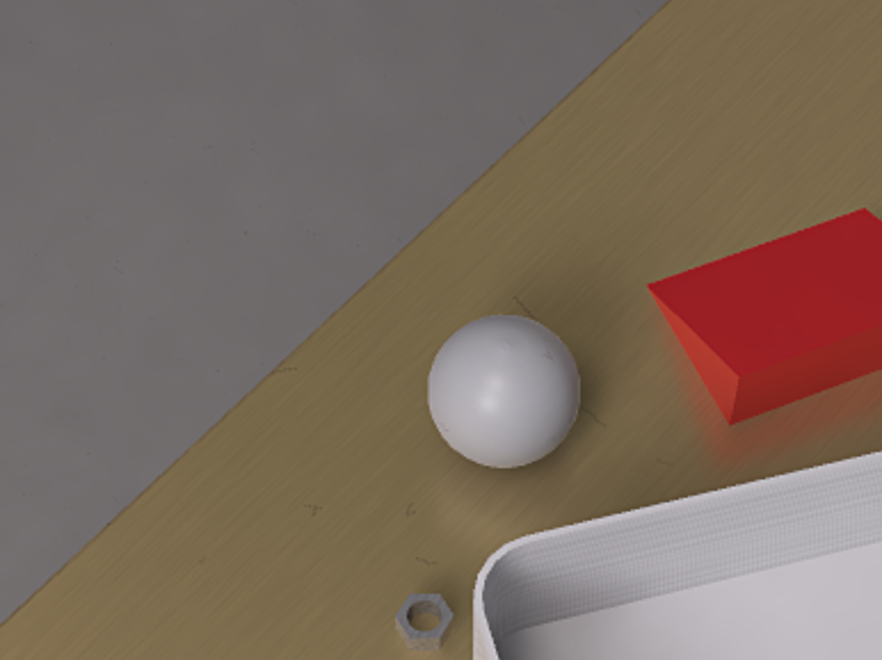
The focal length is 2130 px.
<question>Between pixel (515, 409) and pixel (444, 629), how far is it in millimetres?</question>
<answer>58</answer>
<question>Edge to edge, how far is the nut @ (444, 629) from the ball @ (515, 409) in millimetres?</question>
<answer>37</answer>
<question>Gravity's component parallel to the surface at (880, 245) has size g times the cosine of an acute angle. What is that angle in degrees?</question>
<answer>66</answer>
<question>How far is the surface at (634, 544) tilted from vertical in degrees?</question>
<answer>0</answer>
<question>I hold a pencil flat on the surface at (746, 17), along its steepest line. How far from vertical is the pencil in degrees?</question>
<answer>90</answer>
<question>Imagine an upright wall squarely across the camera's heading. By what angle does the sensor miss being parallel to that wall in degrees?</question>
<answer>54</answer>
